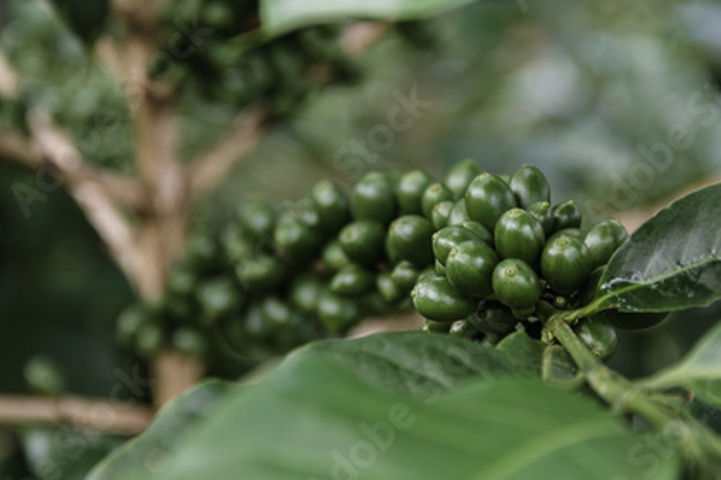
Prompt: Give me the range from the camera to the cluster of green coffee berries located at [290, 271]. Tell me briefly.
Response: Around 45.6 cm.

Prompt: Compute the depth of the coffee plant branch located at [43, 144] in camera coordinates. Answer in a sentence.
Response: The camera is 50.1 cm from the coffee plant branch located at [43, 144].

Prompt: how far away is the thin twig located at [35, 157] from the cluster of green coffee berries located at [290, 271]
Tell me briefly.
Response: 11.3 cm or so.

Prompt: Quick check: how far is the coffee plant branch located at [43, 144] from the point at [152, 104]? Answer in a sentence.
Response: My estimate is 4.5 cm.

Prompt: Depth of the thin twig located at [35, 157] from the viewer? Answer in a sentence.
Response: It's 49.7 cm away.

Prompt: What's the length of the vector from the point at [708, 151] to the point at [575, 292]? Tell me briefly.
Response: Around 32.9 cm.

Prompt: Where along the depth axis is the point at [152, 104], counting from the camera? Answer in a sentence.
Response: That's 51.8 cm.

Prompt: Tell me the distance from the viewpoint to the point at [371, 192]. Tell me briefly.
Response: 39.9 cm from the camera.

